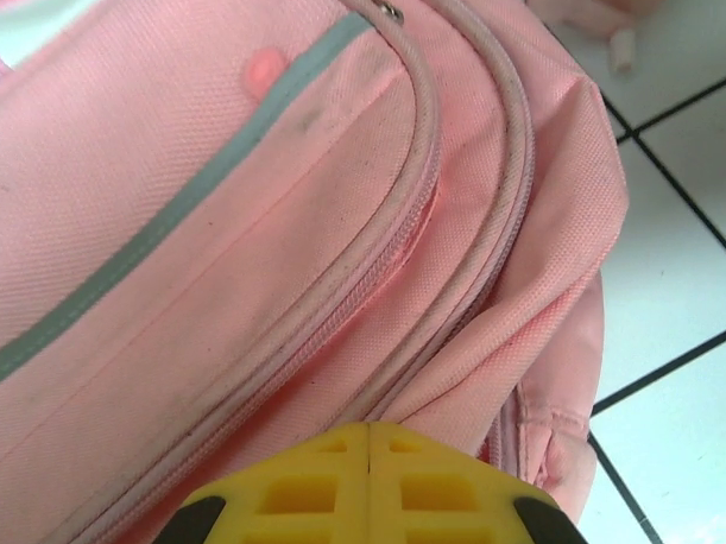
[request] Which is nearer to the camera, would you say: pixel column 291, row 181 or pixel column 499, row 331?
[reply] pixel column 499, row 331
[request] Which is nearer to the camera, would you say: pixel column 644, row 121 or pixel column 106, row 57?
[reply] pixel column 106, row 57
[request] Which is nearer to the camera, would you say: pixel column 663, row 250 or pixel column 38, row 12?
[reply] pixel column 38, row 12
[request] How far does pixel column 619, row 413 lie from the point of view of this shot in inches?
[reply] 7.8
[request] How far do you reckon pixel column 663, row 250 is from pixel column 106, row 57 in inches?
[reply] 9.3
[request] How long would a straight line from pixel column 499, row 331 to pixel column 644, row 121 be in inches?
[reply] 7.7
